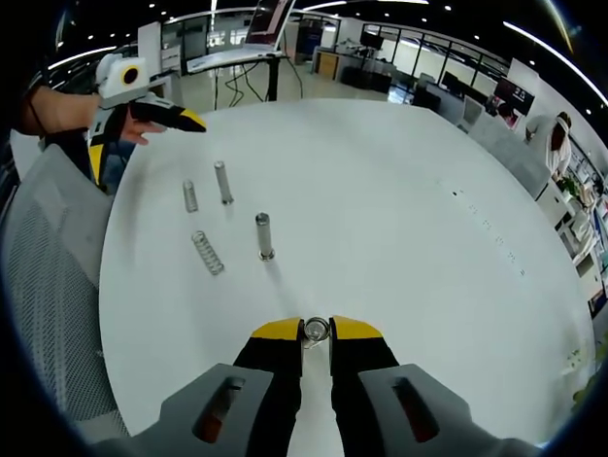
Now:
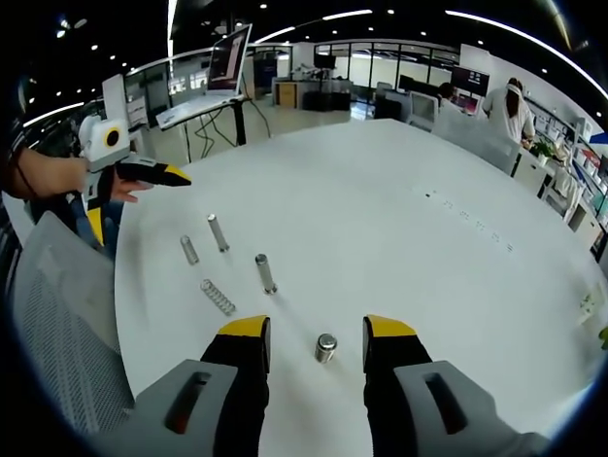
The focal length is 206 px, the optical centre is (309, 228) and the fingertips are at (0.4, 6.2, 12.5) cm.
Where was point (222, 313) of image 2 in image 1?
[208, 271]
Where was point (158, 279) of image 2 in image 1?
[151, 223]
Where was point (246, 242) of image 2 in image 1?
[252, 197]
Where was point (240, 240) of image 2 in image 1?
[246, 194]
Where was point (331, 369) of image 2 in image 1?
[312, 358]
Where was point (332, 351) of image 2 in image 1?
[319, 341]
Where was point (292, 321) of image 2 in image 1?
[283, 295]
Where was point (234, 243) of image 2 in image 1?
[238, 197]
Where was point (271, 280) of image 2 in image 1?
[269, 245]
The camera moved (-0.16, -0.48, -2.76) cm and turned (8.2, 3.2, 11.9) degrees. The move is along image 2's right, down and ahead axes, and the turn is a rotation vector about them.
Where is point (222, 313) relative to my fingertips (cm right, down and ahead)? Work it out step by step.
In image 1: (208, 271)
Lens distortion: too large to triangulate
Estimated depth ≈ 20.2 cm
Right of the camera ≈ -9.8 cm
Down from the camera ≈ 9.5 cm
Offset = (right, down, depth) − fingertips = (-9.8, 9.5, 20.2) − (0.4, 6.2, 12.5) = (-10.2, 3.3, 7.7) cm
Would closing now pinch that exact spot? no
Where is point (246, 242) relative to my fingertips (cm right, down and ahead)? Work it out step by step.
In image 1: (252, 197)
Lens distortion: small
With the camera's turn undone = (252, 197) rotated by (-8.2, -3.2, -11.9) degrees = (238, 240)
Shift in x = 238 − 246 = -8 px, too small to triangulate
Estimated depth ≈ 28.4 cm
Right of the camera ≈ -9.0 cm
Down from the camera ≈ 2.0 cm
Offset = (right, down, depth) − fingertips = (-9.0, 2.0, 28.4) − (0.4, 6.2, 12.5) = (-9.4, -4.2, 15.9) cm
Would closing now pinch that exact spot? no
